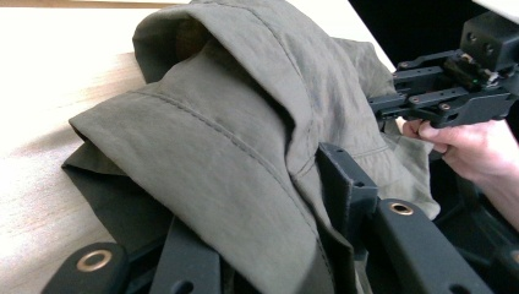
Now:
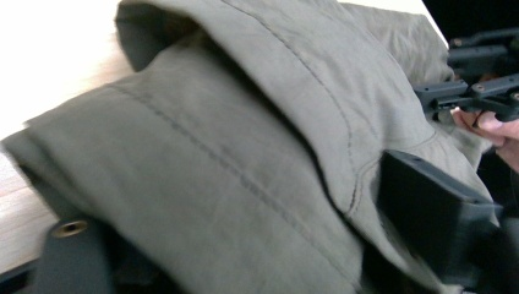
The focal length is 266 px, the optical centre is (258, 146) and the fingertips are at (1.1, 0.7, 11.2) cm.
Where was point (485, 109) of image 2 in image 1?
[424, 119]
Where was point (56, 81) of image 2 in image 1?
out of view
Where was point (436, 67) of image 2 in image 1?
[381, 90]
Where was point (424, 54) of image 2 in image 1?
[369, 81]
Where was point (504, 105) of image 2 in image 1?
[436, 115]
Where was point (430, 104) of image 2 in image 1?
[376, 115]
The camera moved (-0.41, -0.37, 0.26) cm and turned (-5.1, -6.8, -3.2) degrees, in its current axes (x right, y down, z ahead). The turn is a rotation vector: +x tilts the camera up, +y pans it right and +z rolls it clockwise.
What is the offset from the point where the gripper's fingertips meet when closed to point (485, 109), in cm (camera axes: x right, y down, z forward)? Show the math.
Match in image 1: (424, 119)
Lens distortion: small
With the camera's turn undone = (424, 119) rotated by (5.1, 6.8, 3.2) degrees = (476, 103)
Shift in x = 476 − 485 = -9 px, too small to triangulate
Depth by eye ≈ 18.2 cm
Right of the camera ≈ 15.7 cm
Down from the camera ≈ -2.6 cm
From the fingertips = (right, down, depth) − fingertips = (15.7, -2.6, 18.2) − (1.1, 0.7, 11.2) = (14.6, -3.3, 7.0) cm
If I closed now, would that point be between the fingertips? no
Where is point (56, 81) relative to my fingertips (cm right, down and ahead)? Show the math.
Match in image 1: out of view, so can't triangulate
Depth by eye ≈ 9.4 cm
Right of the camera = (x − centre x) × depth / focal length = (56 − 258) × 9.4 / 266 = -7.1 cm
Down from the camera = (y − centre y) × depth / focal length = (81 − 146) × 9.4 / 266 = -2.3 cm
From the fingertips = (right, down, depth) − fingertips = (-7.1, -2.3, 9.4) − (1.1, 0.7, 11.2) = (-8.2, -3.0, -1.8) cm
If I closed now, would that point be between the fingertips? no
